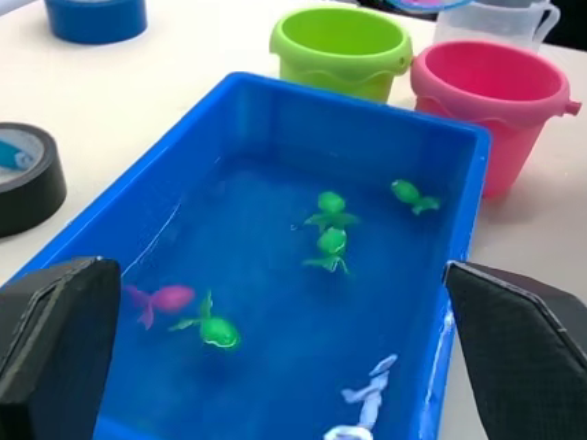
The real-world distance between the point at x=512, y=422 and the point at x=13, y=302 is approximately 0.071 meters.
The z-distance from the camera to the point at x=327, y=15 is 0.487 meters.
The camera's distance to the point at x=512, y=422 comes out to 0.076 meters.
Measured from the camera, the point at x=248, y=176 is 0.399 meters away.
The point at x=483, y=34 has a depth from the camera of 0.498 meters.
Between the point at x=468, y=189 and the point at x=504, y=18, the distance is 0.257 meters.
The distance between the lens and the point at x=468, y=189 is 0.307 meters.
